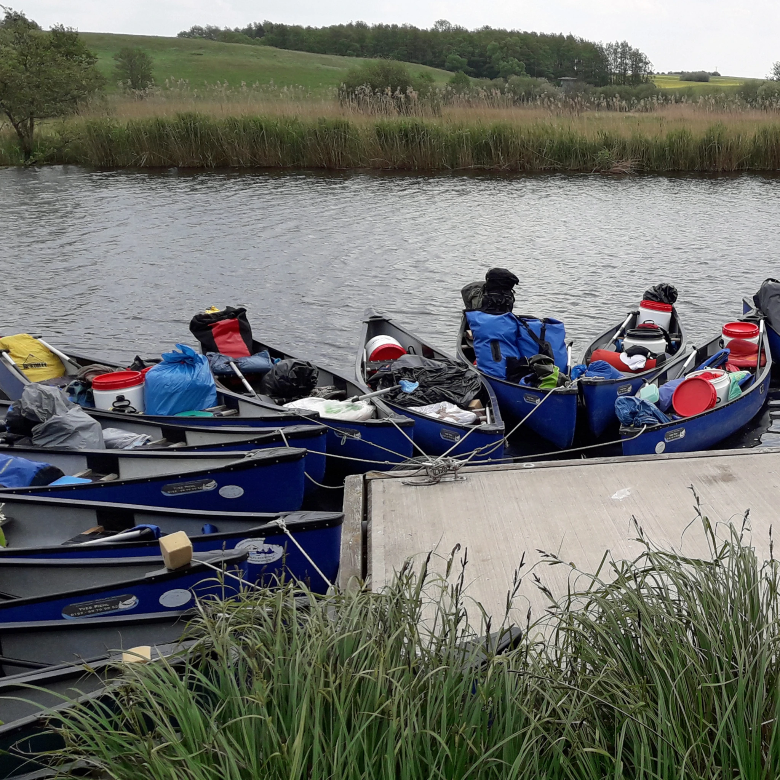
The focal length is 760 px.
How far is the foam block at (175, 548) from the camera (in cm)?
399.8
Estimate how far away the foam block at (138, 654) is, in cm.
292.0
